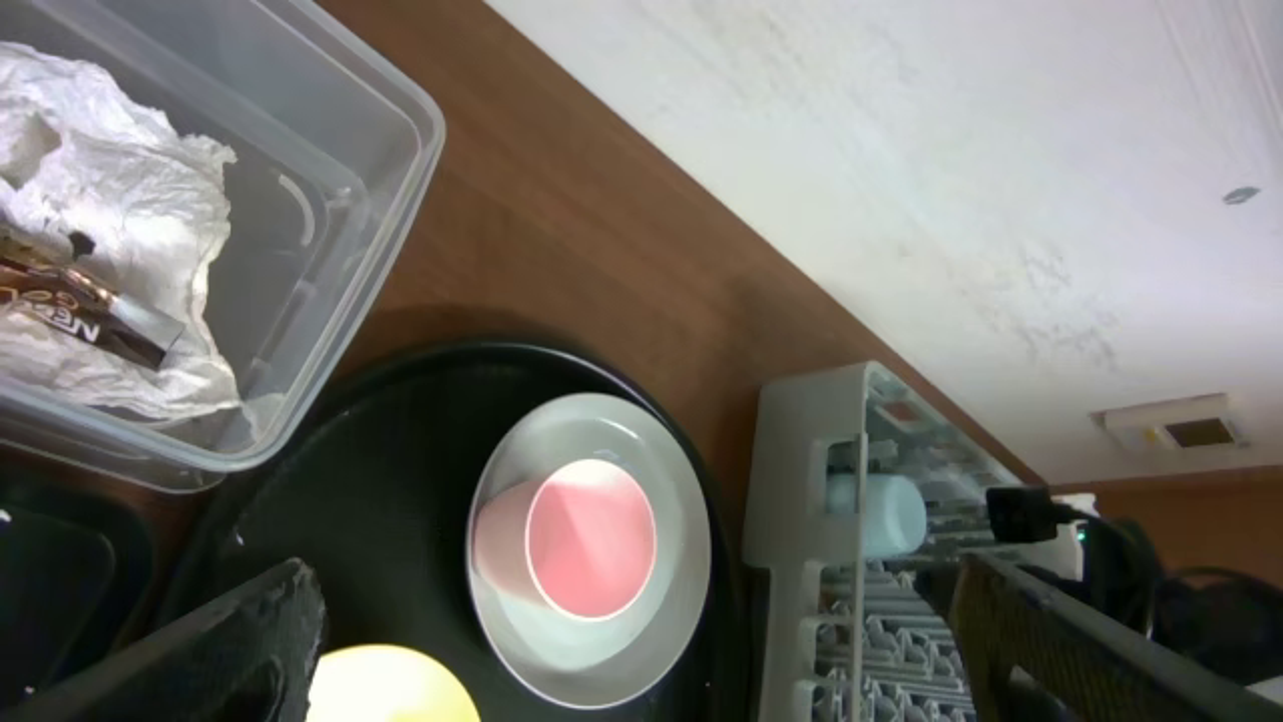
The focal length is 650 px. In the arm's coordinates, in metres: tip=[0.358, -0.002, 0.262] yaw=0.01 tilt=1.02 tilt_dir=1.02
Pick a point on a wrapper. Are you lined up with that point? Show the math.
Wrapper: pixel (73, 319)
Going straight down, the gripper lands at: (241, 594)
Gap right in the image: about -0.084 m
Gap up in the image: about 0.102 m
Image right, in the arm's axes = (cos(yaw), sin(yaw)) = (cos(0.01), sin(0.01)) = (1.000, 0.010)
Image up, in the arm's axes = (-sin(yaw), cos(yaw)) = (-0.010, 1.000)
Move = gap right * image right + gap up * image up = -0.084 * (1.000, 0.010) + 0.102 * (-0.010, 1.000) = (-0.085, 0.101) m
New position = tip + move = (0.358, -0.002) + (-0.085, 0.101) = (0.273, 0.099) m
Distance to move = sqrt((-0.085)^2 + 0.101^2) = 0.132 m
Lined up (within 0.02 m)? 0.132 >= 0.02, so no
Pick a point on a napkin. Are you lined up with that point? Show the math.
Napkin: pixel (121, 181)
Going straight down, the gripper lands at: (241, 594)
Gap right in the image: about -0.082 m
Gap up in the image: about 0.156 m
Image right, in the arm's axes = (cos(yaw), sin(yaw)) = (cos(0.01), sin(0.01)) = (1.000, 0.010)
Image up, in the arm's axes = (-sin(yaw), cos(yaw)) = (-0.010, 1.000)
Move = gap right * image right + gap up * image up = -0.082 * (1.000, 0.010) + 0.156 * (-0.010, 1.000) = (-0.084, 0.155) m
New position = tip + move = (0.358, -0.002) + (-0.084, 0.155) = (0.274, 0.153) m
Distance to move = sqrt((-0.084)^2 + 0.155^2) = 0.176 m
Lined up (within 0.02 m)? 0.176 >= 0.02, so no
